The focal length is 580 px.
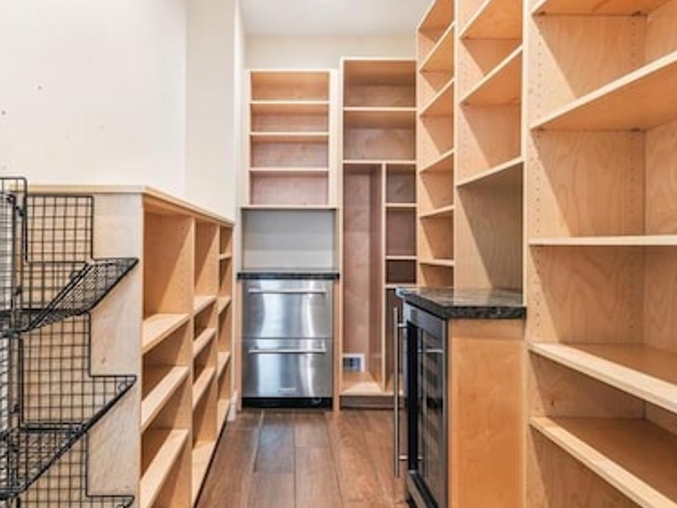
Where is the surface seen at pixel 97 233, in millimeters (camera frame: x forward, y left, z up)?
(1424, 622, 53)

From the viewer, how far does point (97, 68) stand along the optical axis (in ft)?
6.44

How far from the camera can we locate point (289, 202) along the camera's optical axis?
4.52 m

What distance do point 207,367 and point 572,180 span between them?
6.63 feet

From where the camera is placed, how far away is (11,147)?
54.1 inches

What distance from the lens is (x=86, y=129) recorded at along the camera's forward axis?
1868 millimetres

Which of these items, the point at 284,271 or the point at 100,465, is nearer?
the point at 100,465

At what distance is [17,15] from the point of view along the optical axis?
4.55 ft

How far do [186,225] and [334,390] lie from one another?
2.16m

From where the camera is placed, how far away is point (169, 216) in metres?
2.22

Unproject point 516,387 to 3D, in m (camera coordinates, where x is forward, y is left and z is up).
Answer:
(1.92, -0.56, -0.42)

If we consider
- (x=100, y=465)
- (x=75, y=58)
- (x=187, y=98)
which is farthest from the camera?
(x=187, y=98)

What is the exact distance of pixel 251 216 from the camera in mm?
4453

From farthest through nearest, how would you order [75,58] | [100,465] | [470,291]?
1. [470,291]
2. [75,58]
3. [100,465]

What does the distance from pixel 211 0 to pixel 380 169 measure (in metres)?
1.67

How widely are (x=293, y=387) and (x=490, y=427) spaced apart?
2242mm

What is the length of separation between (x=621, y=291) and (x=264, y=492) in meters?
1.73

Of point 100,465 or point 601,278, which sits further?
point 601,278

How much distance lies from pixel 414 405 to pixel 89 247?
5.14ft

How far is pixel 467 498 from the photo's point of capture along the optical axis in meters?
1.89

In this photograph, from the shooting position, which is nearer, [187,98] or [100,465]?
[100,465]

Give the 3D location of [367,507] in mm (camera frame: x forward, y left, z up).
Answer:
(2560, -116, -1096)

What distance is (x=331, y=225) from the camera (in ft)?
14.8
